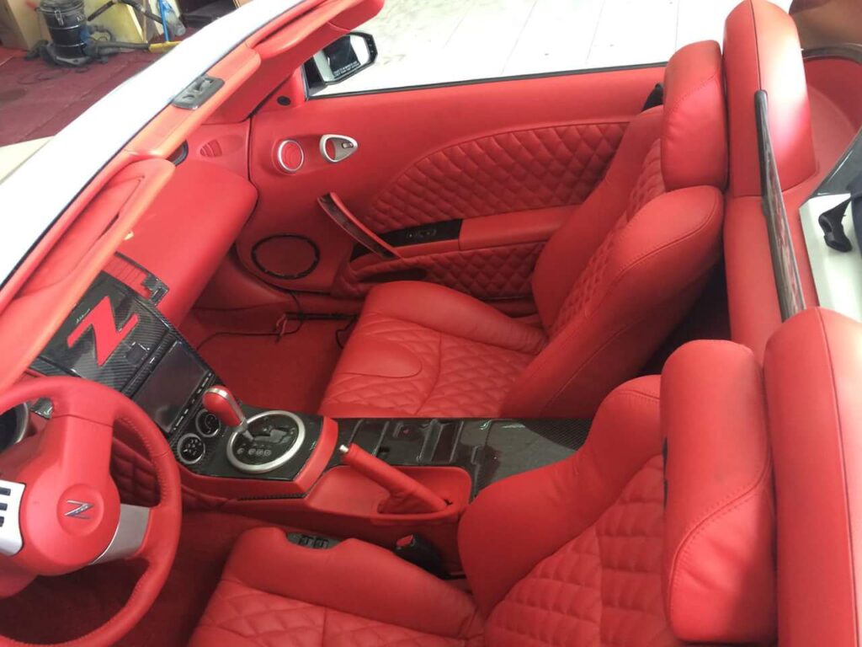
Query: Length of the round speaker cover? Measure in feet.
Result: Measured along its longest side, the round speaker cover is about 0.5 ft.
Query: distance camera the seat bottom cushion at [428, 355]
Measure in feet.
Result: The seat bottom cushion at [428, 355] appears at a camera distance of 7.7 ft.
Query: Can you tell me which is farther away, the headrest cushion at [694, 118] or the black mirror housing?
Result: Given the headrest cushion at [694, 118] and the black mirror housing, the farther one from the lens is the black mirror housing.
